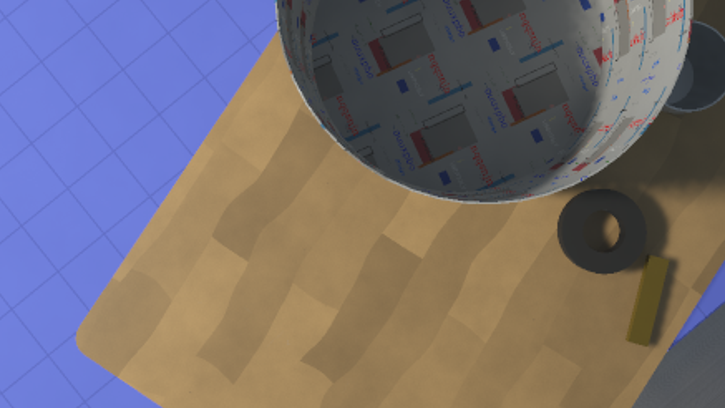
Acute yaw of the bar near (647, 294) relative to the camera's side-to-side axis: 75°
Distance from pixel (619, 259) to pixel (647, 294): 37 millimetres
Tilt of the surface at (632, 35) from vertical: 2°
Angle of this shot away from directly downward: 1°
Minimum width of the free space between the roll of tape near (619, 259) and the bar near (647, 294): 9 millimetres
